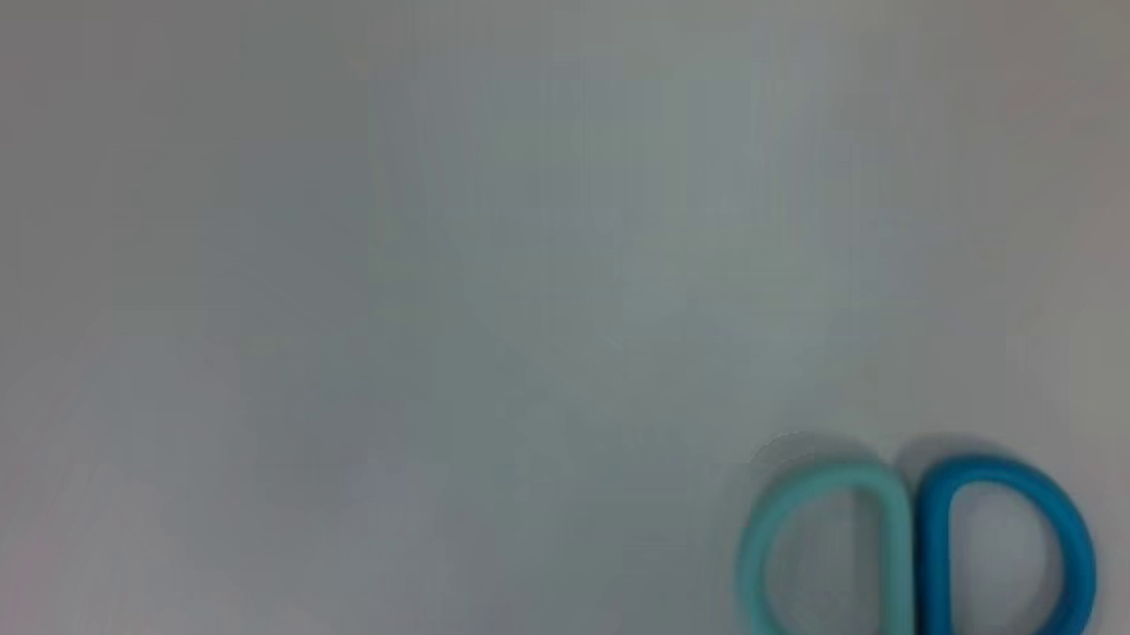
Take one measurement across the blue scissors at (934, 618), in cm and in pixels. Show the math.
Physical size: about 5.1 cm
Endpoints: (747, 618), (1089, 618)
Size in the image = 1089 - 747 = 342 px
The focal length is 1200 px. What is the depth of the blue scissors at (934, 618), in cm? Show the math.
Depth = focal length * physical size / size in the image = 1200 * 5.1 / 342 = 17.9 cm
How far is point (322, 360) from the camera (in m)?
0.189
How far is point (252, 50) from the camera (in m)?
0.191
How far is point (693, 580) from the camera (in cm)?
18.6
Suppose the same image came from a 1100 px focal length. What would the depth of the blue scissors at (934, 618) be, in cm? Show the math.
Depth = focal length * physical size / size in the image = 1100 * 5.1 / 342 = 16.4 cm
